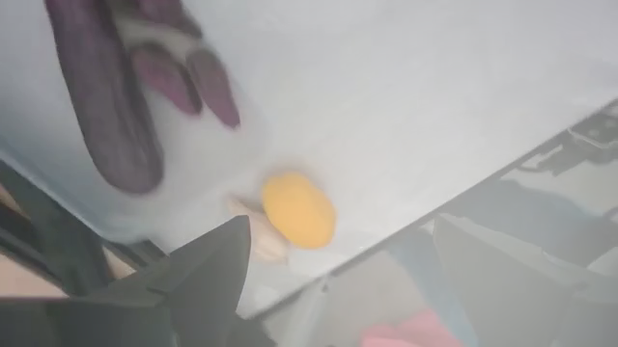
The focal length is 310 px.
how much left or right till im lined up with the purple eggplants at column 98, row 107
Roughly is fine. Left by 6 in
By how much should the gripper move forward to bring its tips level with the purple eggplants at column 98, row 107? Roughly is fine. Roughly 4 in
